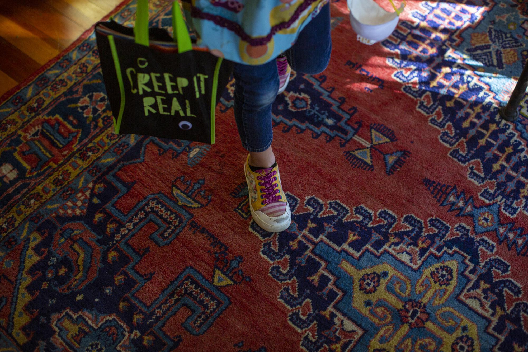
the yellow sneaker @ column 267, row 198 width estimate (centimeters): 8.1
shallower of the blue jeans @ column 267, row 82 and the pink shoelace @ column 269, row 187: blue jeans
